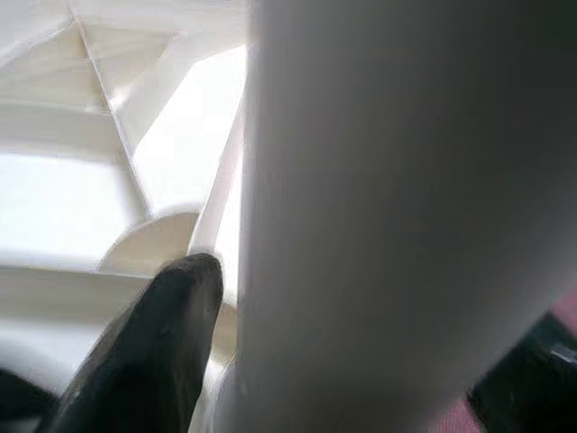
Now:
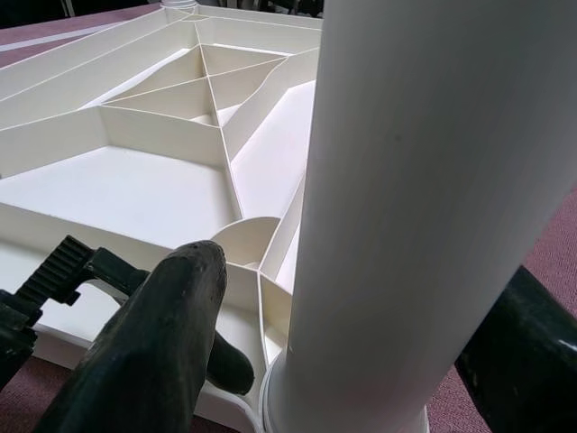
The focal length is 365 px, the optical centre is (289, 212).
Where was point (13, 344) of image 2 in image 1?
out of view
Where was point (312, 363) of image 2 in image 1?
on the gripper
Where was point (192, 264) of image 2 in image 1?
on the gripper
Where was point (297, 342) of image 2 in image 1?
on the gripper
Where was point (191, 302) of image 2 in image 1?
on the gripper
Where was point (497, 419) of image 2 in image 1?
on the gripper
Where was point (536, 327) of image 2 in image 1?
on the gripper
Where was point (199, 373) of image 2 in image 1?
on the gripper
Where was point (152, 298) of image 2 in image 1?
on the gripper
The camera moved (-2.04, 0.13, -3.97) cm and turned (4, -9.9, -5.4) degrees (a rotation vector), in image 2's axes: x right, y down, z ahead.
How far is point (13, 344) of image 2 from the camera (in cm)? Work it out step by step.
In image 1: out of view, so can't triangulate
Depth ≈ 10.0 cm
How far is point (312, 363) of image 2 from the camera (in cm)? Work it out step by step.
In image 1: it moves with the camera, so can't triangulate
Depth ≈ 7.7 cm
